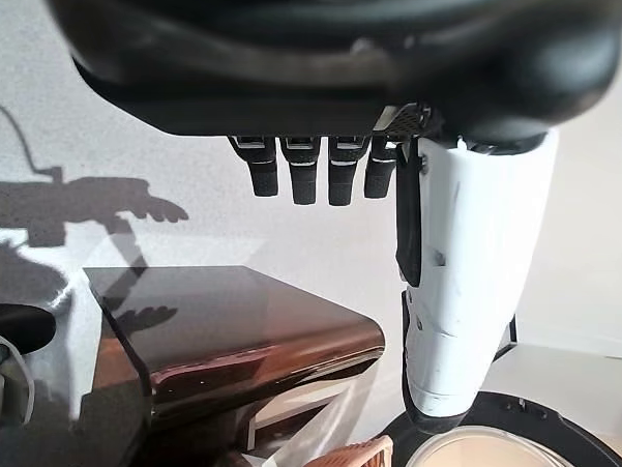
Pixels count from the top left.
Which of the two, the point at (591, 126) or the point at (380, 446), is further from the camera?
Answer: the point at (591, 126)
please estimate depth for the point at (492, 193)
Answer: 0.060 meters
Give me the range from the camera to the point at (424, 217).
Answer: 0.074 meters
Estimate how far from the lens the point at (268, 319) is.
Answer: 0.359 meters
